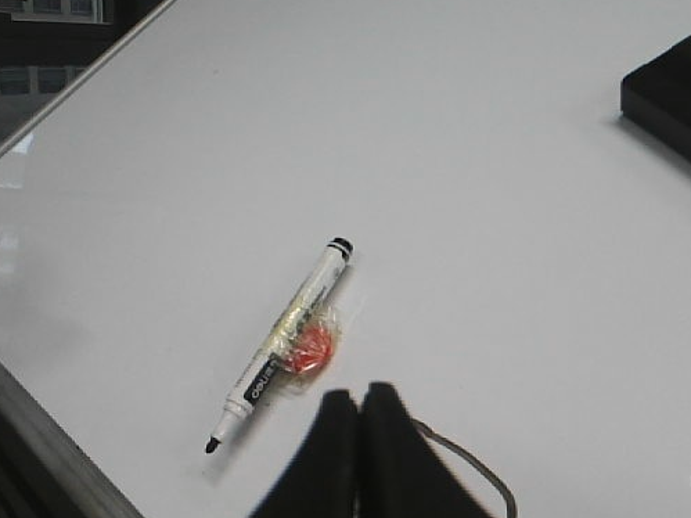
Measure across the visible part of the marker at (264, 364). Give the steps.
True span: about 13.8 cm
Edge pixels: (207, 452), (346, 240)
Span in the image = sqrt((346 - 207)^2 + (452 - 240)^2) = 254 px
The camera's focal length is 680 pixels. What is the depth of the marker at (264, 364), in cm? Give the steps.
Distance from the camera = focal length * true span / span in the image = 680 * 13.8 / 254 = 36.9 cm
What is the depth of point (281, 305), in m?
0.41
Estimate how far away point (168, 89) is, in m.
0.64
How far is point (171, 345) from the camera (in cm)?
42.3
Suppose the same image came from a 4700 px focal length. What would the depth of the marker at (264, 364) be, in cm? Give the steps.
Distance from the camera = focal length * true span / span in the image = 4700 * 13.8 / 254 = 255.4 cm
